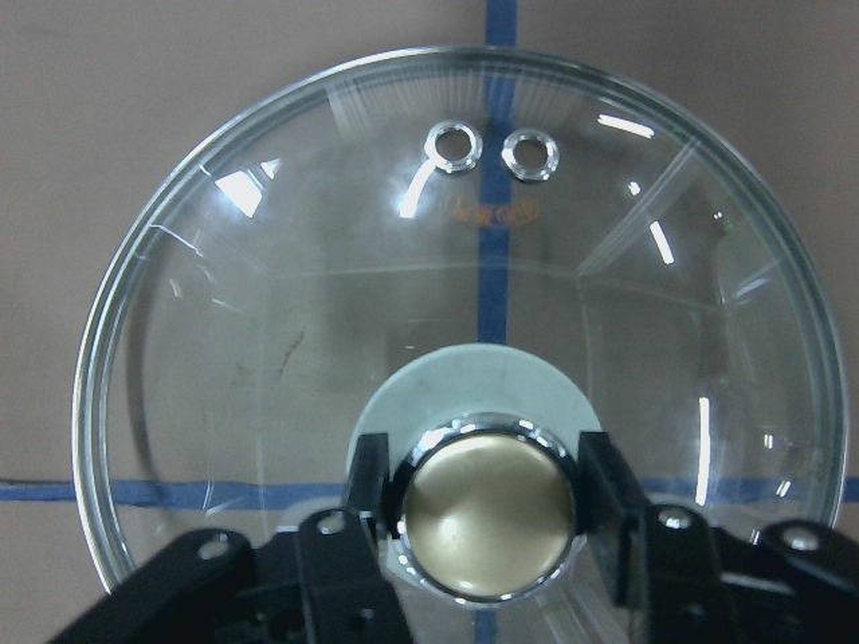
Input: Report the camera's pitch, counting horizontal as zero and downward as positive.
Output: 81°
